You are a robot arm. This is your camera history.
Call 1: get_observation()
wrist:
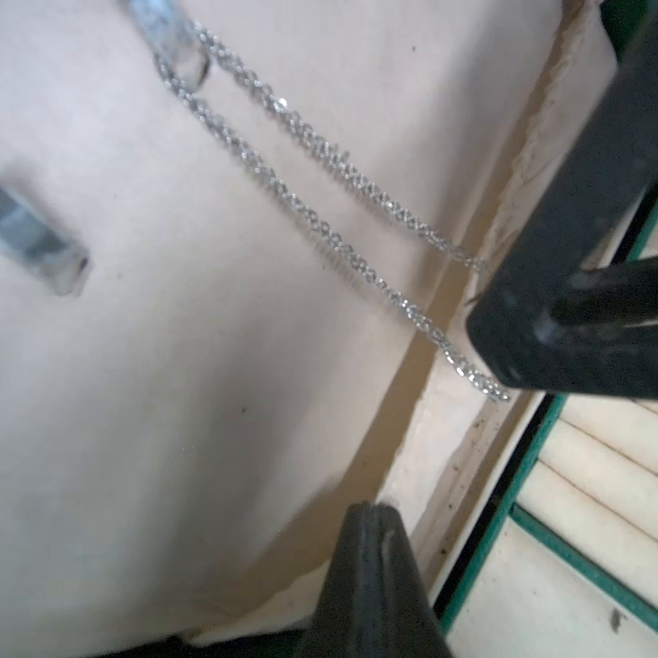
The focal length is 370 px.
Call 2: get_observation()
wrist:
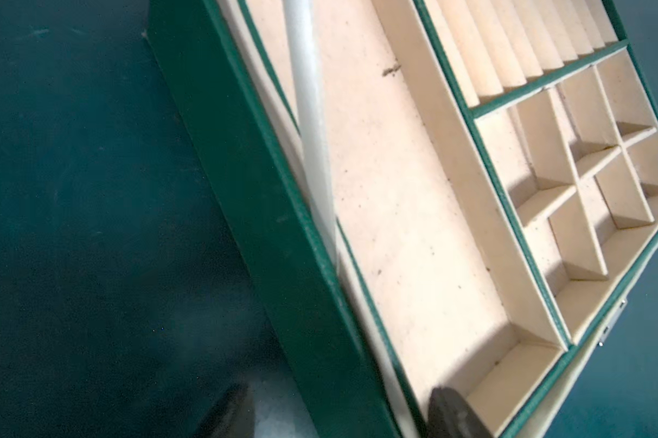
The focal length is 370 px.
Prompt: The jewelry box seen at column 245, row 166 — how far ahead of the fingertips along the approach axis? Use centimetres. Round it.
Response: About 3 centimetres along the axis.

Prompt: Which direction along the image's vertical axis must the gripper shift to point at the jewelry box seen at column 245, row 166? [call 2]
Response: Up.

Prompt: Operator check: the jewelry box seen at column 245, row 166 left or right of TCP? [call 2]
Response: Easy: left.

